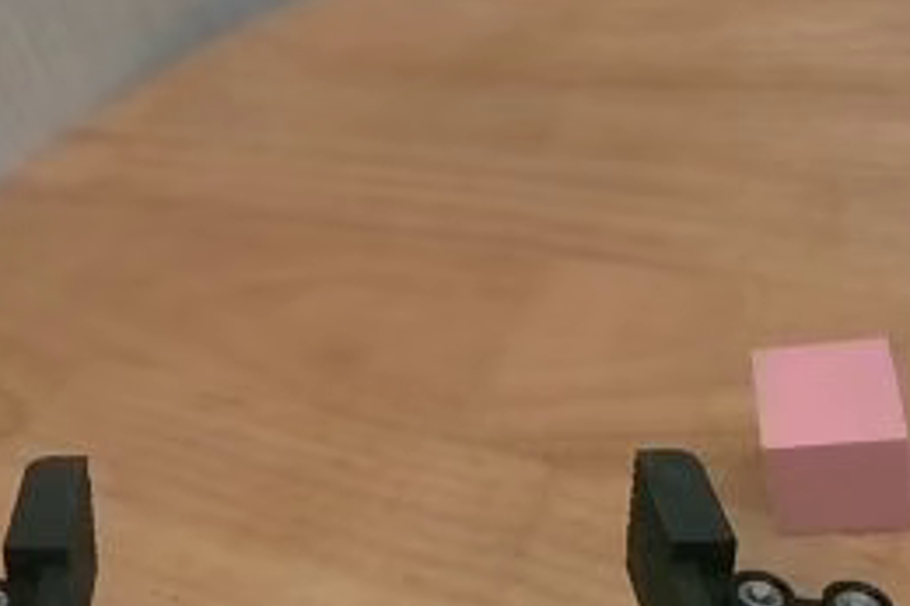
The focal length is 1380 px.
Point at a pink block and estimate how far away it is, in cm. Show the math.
Pixel: (831, 411)
Edge pixels: (826, 344), (844, 532)
Span in pixels = sqrt((844 - 826)^2 + (532 - 344)^2) = 189 px
Actual span ≈ 4.1 cm
Distance = focal length * actual span / span in pixels = 1380 * 4.1 / 189 = 29.9 cm
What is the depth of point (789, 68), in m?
0.451
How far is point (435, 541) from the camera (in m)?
0.342
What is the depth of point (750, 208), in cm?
40.4
